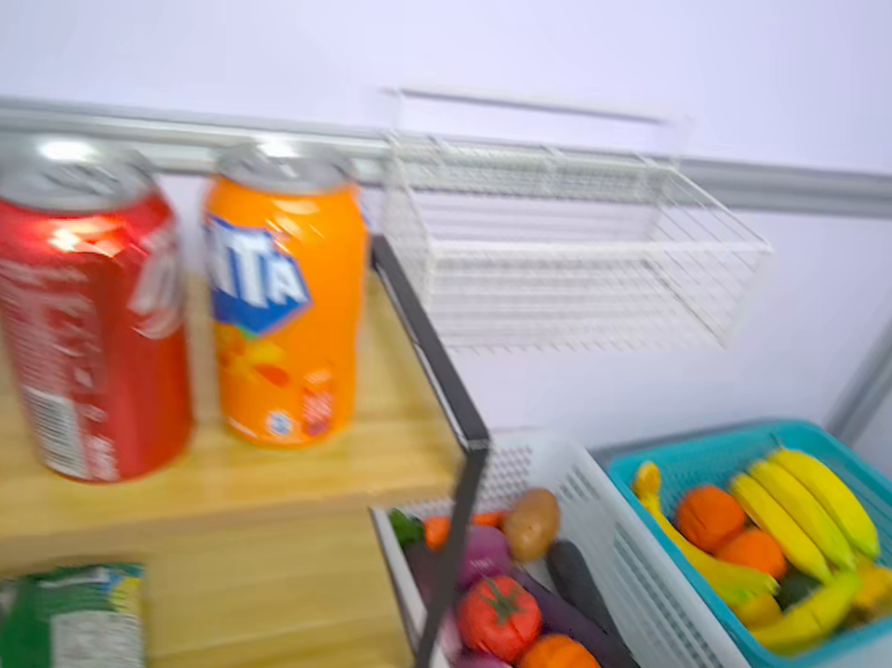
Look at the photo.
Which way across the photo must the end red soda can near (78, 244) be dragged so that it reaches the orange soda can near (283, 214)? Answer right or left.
Right.
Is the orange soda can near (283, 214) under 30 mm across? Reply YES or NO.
NO.
